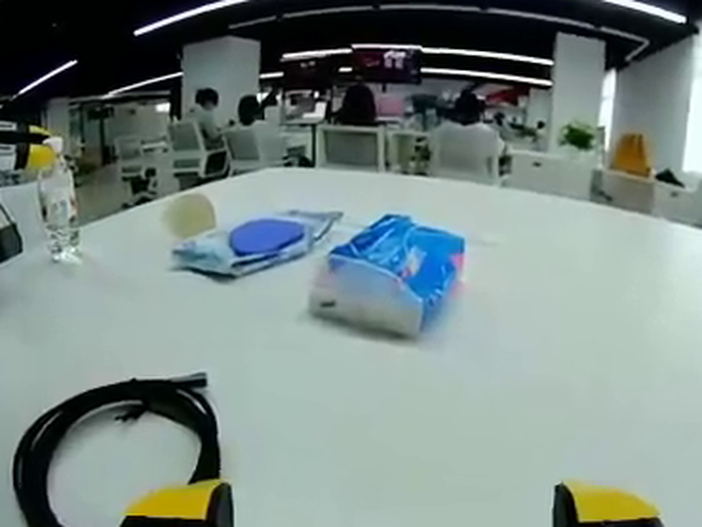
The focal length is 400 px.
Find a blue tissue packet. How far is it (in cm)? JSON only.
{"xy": [389, 282], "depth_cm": 30.7}
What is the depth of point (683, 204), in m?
2.128
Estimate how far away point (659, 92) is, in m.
3.068
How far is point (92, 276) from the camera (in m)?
0.418
